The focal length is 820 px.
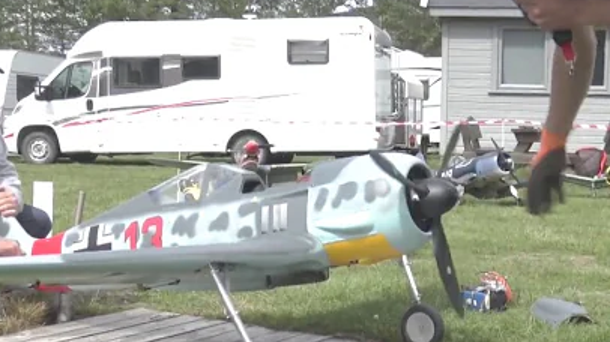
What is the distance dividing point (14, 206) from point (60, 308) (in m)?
0.66

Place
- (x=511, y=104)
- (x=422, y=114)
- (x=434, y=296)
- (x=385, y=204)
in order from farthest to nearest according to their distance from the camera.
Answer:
(x=422, y=114), (x=511, y=104), (x=434, y=296), (x=385, y=204)

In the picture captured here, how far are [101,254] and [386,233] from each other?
111 cm

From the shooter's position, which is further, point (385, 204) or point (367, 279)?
point (367, 279)

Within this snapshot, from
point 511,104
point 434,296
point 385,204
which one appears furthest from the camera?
point 511,104

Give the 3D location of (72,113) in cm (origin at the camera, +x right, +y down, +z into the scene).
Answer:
(-510, -128, 1889)

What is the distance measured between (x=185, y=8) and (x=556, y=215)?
3231cm

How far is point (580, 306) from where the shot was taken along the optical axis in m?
4.60

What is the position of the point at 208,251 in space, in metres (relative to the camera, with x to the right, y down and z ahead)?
(-0.37, 0.31, 3.24)

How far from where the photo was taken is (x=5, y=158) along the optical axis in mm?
5516

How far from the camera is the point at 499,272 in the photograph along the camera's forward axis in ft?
20.2

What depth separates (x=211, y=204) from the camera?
12.4ft

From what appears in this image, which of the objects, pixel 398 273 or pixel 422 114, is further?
pixel 422 114

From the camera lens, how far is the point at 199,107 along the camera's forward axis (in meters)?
18.5

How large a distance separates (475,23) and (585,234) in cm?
981

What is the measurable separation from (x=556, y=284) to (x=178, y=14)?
35349mm

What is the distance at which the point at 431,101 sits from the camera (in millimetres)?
28815

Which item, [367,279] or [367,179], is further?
[367,279]

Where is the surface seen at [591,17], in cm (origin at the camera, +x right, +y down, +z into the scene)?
(85, -46, 238)

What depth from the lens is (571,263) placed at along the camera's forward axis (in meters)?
6.71

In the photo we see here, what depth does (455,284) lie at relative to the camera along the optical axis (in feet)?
11.9

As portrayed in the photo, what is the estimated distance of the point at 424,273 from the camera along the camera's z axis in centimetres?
611

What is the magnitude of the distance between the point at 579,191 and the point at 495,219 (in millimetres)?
3869
